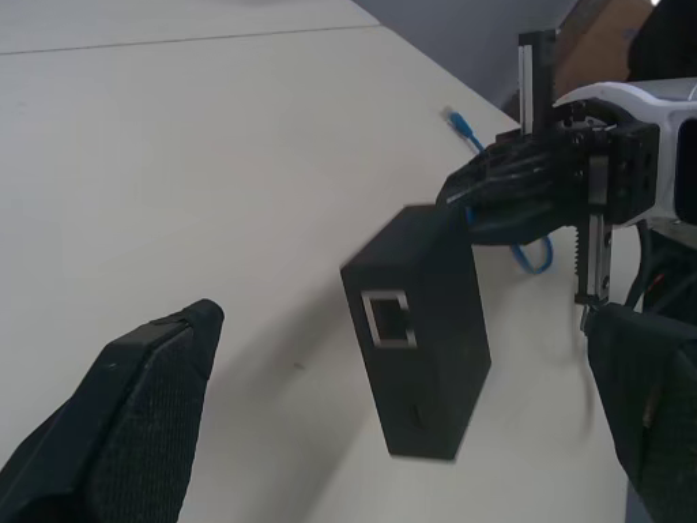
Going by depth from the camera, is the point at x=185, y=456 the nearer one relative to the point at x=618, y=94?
yes
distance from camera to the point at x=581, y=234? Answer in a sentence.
I'd say 214 millimeters.
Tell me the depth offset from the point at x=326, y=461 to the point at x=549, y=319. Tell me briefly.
by 154 millimeters
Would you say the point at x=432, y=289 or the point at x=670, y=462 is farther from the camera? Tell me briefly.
The point at x=432, y=289, I'd say.
